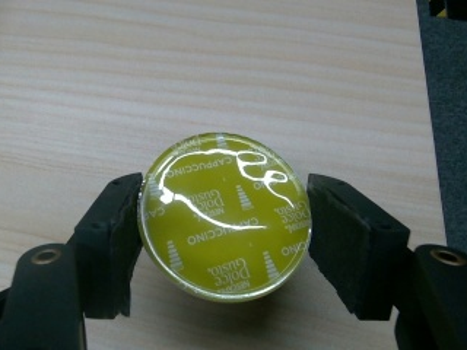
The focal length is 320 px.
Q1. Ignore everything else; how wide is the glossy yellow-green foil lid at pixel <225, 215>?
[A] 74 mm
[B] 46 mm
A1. [B] 46 mm

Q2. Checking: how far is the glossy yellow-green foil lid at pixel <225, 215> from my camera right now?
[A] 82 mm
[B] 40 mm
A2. [A] 82 mm

